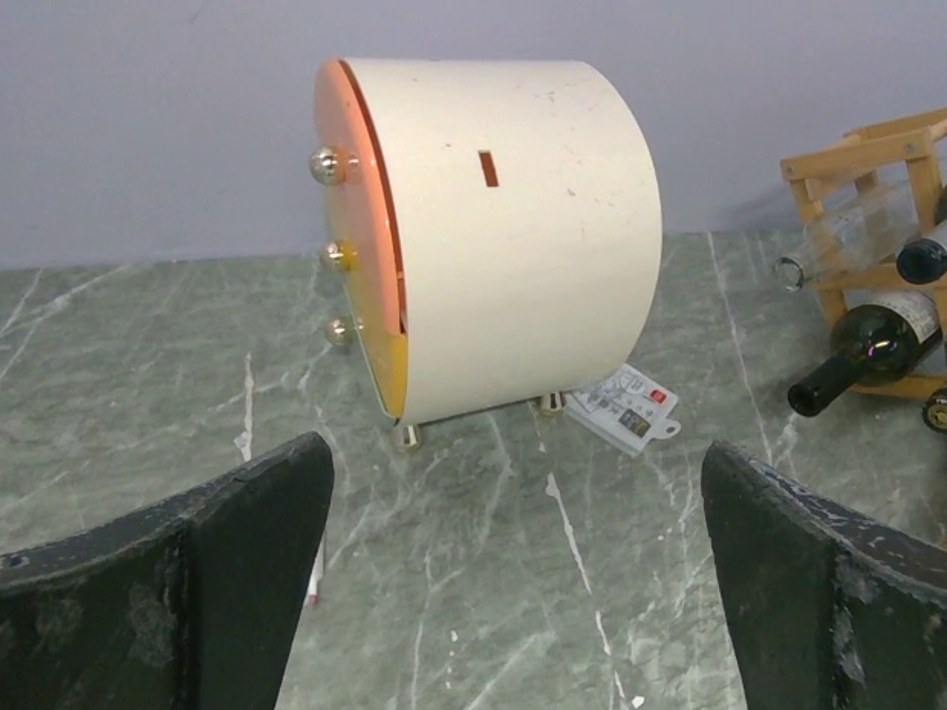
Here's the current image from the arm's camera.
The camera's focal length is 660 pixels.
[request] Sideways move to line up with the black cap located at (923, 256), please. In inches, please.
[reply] 9.7 inches right
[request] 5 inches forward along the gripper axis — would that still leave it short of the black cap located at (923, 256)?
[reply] yes
